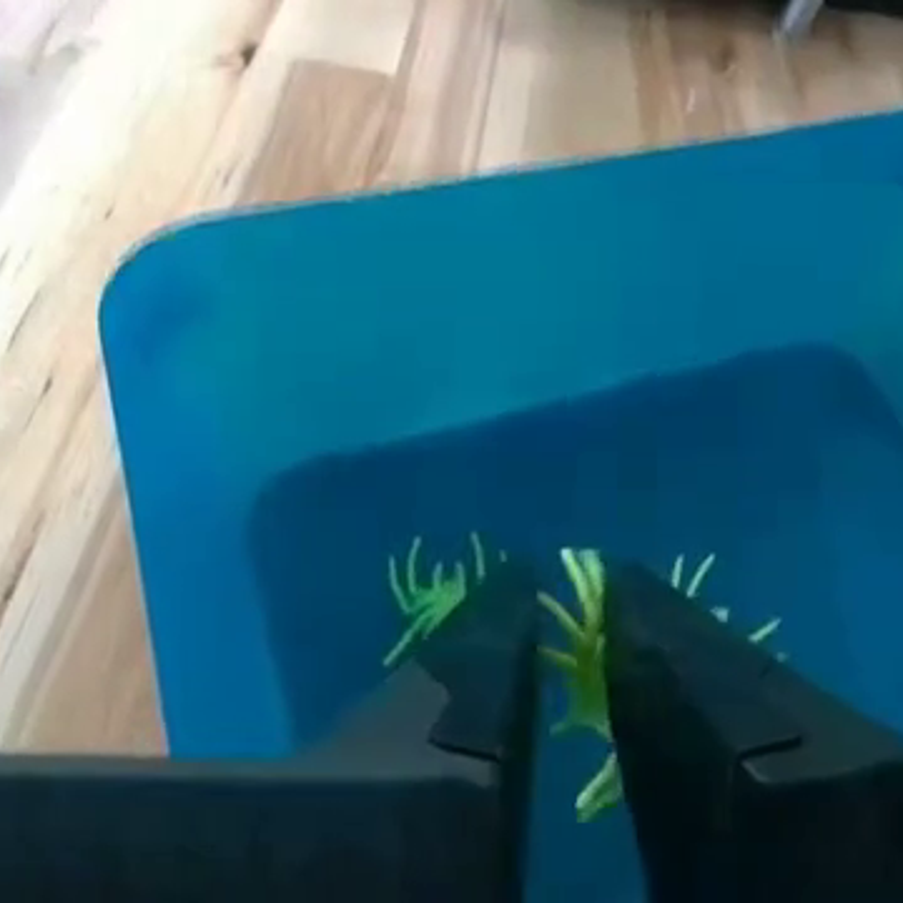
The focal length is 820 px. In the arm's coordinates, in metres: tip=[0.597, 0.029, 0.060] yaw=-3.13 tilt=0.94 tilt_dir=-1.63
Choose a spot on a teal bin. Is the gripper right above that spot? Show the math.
Teal bin: pixel (445, 327)
Where the gripper would land: (525, 728)
Offset right in the image ≈ -0.019 m
Offset up in the image ≈ 0.071 m
Image right, in the arm's axes = (cos(yaw), sin(yaw)) = (cos(-3.13), sin(-3.13)) = (-1.000, -0.012)
Image up, in the arm's axes = (-sin(yaw), cos(yaw)) = (0.012, -1.000)
Move = offset right × image right + offset up × image up = -0.019 × (-1.000, -0.012) + 0.071 × (0.012, -1.000) = (0.020, -0.071) m
Goal = tip + move = (0.597, 0.029) + (0.020, -0.071) = (0.617, -0.042) m
Distance to move = √(0.020² + (-0.071)²) = 0.074 m
Lined up (within 0.02 m)? 0.074 ≥ 0.02, so no
